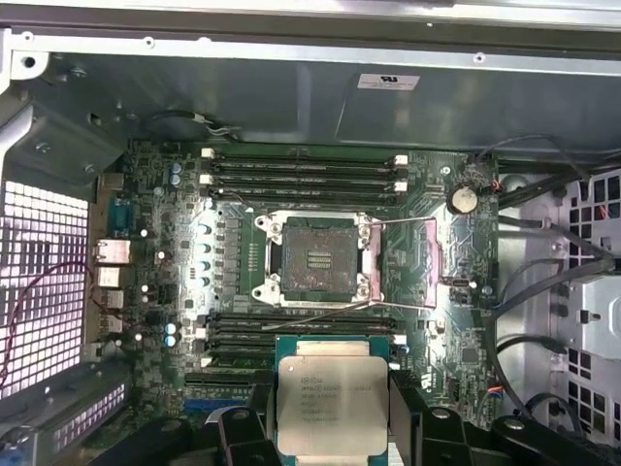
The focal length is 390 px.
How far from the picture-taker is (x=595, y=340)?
223 mm

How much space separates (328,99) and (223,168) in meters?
0.114

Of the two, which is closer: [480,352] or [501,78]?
[501,78]

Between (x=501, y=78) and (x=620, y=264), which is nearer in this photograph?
(x=501, y=78)

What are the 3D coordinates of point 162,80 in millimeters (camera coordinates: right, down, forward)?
(-78, -83, 200)

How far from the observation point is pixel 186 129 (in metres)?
0.284

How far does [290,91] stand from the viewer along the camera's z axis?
0.215m

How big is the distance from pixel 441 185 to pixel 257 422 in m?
0.256

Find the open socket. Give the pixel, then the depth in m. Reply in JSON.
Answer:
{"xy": [316, 259], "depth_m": 0.302}

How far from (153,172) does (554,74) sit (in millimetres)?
273

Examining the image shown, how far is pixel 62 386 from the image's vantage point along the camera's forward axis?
23.8cm

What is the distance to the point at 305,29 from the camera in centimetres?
15.9

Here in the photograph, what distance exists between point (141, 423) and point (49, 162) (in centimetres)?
19.5

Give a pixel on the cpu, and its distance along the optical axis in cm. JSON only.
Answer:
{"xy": [331, 403], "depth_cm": 14.4}

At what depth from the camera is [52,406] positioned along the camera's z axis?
0.714 ft

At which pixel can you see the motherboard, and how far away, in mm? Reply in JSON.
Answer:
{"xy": [466, 360], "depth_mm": 304}

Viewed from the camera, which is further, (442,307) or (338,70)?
(442,307)

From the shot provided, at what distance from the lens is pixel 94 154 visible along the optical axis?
0.772 ft

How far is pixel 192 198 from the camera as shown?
30.7 centimetres

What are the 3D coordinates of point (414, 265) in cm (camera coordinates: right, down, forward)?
(8.3, 2.2, 30.7)
